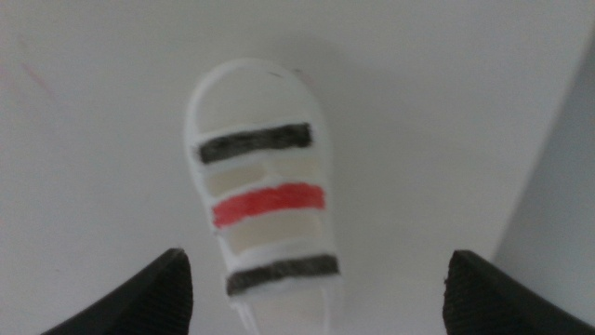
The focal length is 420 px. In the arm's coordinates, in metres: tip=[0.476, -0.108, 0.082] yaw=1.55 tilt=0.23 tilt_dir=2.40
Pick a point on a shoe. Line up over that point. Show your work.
Shoe: at (262, 213)
Going straight down, the gripper lands at: (299, 244)
Gap right in the picture ~ -0.012 m
Gap up in the picture ~ 0.011 m
Picture right, in the arm's axes = (cos(yaw), sin(yaw)) = (cos(1.55), sin(1.55)) = (0.021, 1.000)
Picture up, in the arm's axes = (-sin(yaw), cos(yaw)) = (-1.000, 0.021)
Move = gap right * picture right + gap up * picture up = -0.012 * (0.021, 1.000) + 0.011 * (-1.000, 0.021) = (-0.011, -0.012) m
Goal = tip + move = (0.476, -0.108) + (-0.011, -0.012) = (0.465, -0.120) m
Distance to move = sqrt((-0.011)**2 + (-0.012)**2) = 0.016 m
Lined up to begin with (within 0.02 m)? 0.016 < 0.02, so yes
